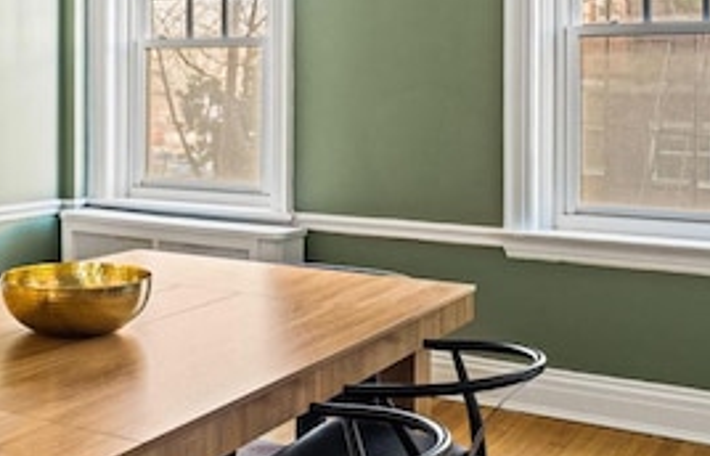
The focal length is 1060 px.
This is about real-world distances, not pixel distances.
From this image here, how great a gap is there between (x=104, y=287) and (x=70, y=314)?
0.09 metres

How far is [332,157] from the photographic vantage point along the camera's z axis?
4684 mm

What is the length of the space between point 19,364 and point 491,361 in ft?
8.82

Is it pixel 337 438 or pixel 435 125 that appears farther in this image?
pixel 435 125

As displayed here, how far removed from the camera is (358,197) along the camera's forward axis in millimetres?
4640

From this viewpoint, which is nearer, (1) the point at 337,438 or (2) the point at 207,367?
(2) the point at 207,367

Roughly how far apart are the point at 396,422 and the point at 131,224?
3263mm

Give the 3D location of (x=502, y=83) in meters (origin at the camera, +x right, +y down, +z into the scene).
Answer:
(0.58, -0.58, 4.28)

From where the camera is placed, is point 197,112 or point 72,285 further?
point 197,112

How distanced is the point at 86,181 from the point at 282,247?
126 centimetres

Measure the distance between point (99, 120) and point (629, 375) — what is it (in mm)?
2760

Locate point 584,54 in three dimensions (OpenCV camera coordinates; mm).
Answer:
(890, -684, 4247)

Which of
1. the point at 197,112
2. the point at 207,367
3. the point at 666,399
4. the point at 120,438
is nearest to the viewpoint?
the point at 120,438

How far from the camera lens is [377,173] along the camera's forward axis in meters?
4.59

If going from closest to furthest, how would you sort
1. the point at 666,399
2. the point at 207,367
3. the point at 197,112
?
the point at 207,367 < the point at 666,399 < the point at 197,112

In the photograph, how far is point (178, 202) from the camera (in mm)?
5118

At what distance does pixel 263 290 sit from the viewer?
2862mm

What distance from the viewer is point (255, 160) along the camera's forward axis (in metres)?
4.98

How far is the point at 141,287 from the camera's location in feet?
7.60

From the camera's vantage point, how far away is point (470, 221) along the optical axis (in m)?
4.42

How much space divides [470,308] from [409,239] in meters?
1.69

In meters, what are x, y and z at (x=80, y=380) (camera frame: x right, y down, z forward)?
(-0.51, 0.28, 1.94)

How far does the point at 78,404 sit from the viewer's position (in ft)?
5.87
